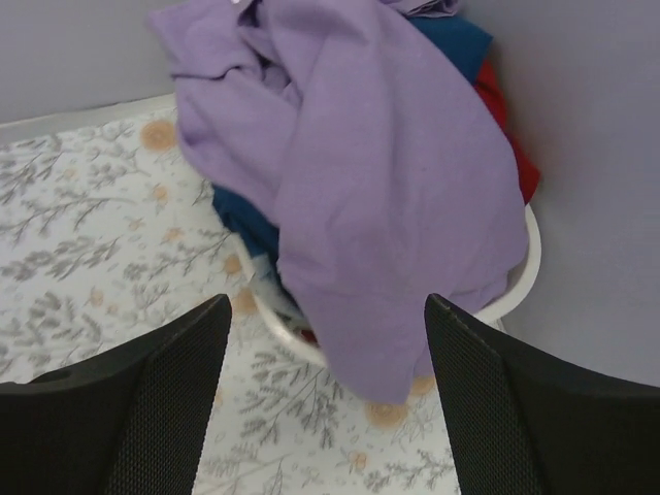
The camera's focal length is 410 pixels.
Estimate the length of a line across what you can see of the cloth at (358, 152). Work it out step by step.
Actual size ≈ 15.9 cm
Endpoints: (266, 216), (464, 80)
Size in pixels = √((464 − 266)² + (216 − 80)²) = 240 px
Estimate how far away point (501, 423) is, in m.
0.084
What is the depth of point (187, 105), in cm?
30.3
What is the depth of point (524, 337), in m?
0.408
